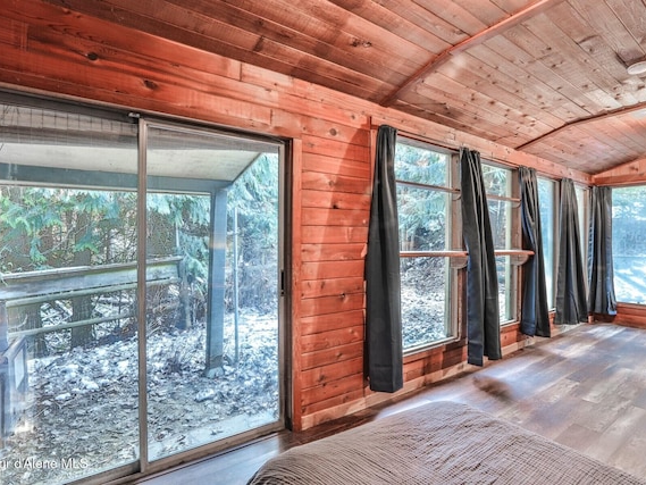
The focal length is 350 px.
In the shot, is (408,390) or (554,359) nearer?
(408,390)

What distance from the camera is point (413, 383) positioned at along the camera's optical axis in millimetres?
2959

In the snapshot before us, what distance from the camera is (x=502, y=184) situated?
156 inches

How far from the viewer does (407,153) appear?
301cm

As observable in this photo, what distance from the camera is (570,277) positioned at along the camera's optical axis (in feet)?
14.7

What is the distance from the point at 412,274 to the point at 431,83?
154cm

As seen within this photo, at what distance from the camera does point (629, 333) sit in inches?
184

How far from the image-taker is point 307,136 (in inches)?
92.3

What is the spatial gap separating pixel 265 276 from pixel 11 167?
136 centimetres

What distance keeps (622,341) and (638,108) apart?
114 inches

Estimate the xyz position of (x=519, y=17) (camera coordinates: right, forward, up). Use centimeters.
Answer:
(108, 188, 123)

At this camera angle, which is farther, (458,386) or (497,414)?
(458,386)

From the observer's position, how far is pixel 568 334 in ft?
15.3

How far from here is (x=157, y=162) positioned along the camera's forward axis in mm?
1937

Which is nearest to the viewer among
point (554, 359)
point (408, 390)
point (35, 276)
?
point (35, 276)

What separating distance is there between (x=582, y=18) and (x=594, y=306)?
4.83 m

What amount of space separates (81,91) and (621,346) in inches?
222

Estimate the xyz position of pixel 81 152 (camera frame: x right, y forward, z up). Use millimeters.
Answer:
(-1194, 1774, 444)

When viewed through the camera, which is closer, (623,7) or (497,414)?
(623,7)

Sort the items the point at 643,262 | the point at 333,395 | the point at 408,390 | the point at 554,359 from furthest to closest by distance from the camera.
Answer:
the point at 643,262
the point at 554,359
the point at 408,390
the point at 333,395

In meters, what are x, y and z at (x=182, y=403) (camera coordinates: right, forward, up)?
(-0.81, 2.05, -0.93)

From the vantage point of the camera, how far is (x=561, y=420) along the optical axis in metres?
2.39

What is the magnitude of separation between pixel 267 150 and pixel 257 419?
1.76 metres
